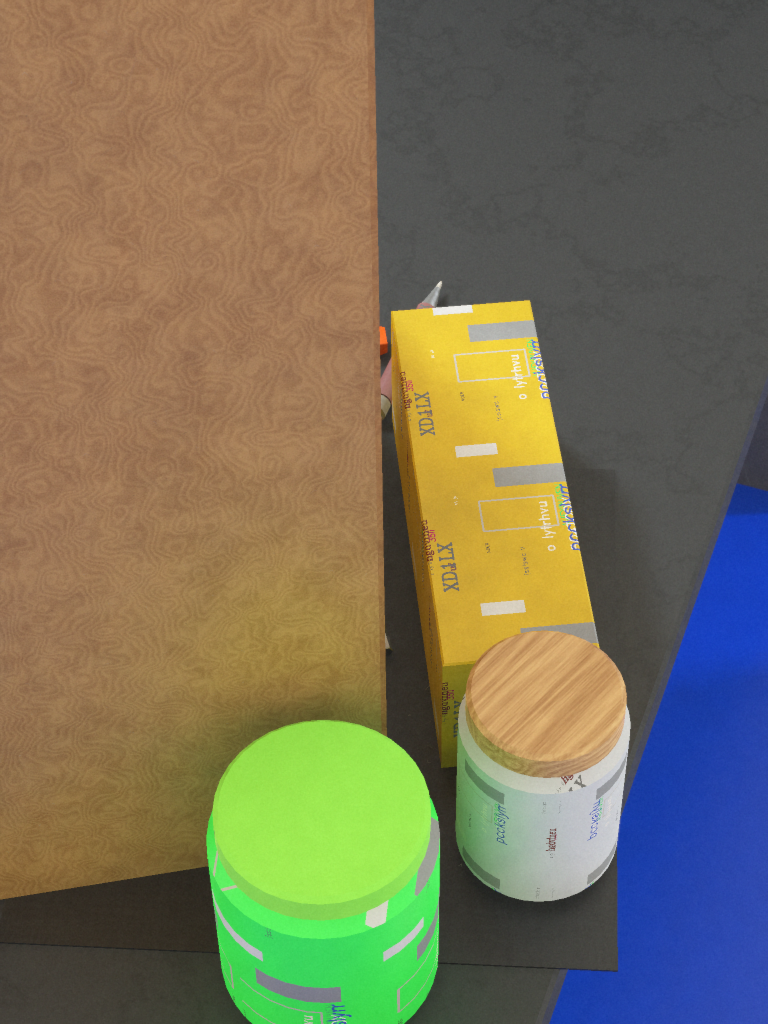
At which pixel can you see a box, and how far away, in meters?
(481, 492), 1.003 meters

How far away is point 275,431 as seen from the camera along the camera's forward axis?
778mm

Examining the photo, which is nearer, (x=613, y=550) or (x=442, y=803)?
(x=442, y=803)

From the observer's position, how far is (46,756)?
2.928 ft

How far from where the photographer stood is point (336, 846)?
84.6 cm

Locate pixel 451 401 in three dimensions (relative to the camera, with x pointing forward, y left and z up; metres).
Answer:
(1.037, -0.030, 0.049)

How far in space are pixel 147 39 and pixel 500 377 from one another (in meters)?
0.420

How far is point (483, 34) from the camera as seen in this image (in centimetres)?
131.9

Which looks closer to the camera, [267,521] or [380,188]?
[267,521]

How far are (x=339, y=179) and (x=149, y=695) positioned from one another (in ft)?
0.830

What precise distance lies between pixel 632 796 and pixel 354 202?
1229 millimetres

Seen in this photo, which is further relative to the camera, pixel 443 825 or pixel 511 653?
pixel 443 825

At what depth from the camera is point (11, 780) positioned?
0.900 meters

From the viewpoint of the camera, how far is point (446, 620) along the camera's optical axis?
0.959 meters

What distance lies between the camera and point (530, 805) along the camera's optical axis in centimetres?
89.9

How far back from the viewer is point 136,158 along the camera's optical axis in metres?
0.680

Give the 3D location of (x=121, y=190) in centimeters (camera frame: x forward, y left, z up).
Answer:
(68.8, 7.6, 9.4)

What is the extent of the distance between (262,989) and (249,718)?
0.333 ft
